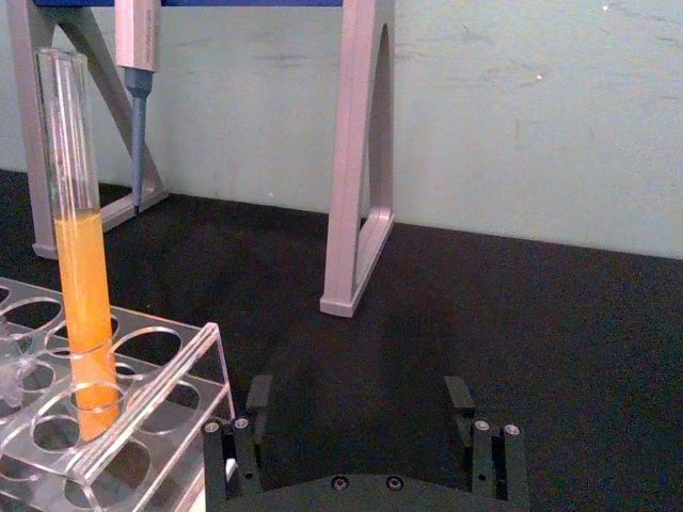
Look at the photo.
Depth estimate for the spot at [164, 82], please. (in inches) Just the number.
18.1
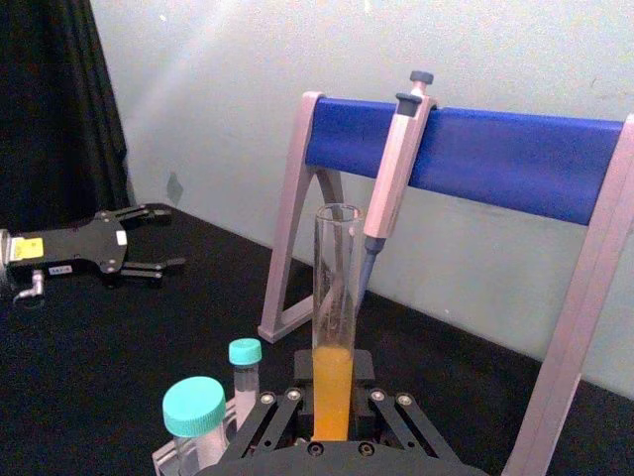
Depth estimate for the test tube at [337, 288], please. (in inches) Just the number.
4.9
